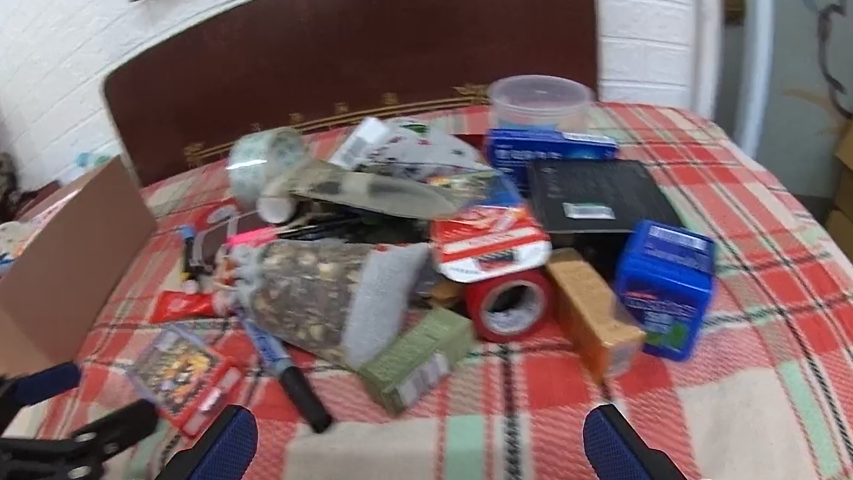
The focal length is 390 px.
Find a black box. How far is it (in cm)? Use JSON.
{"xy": [599, 200], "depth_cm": 23.7}
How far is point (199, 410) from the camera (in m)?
0.198
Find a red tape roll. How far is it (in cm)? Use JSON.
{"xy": [511, 308], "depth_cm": 21.9}
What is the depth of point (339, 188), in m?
0.254
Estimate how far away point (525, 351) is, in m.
0.209
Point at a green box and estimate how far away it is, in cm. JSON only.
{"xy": [419, 362], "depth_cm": 18.8}
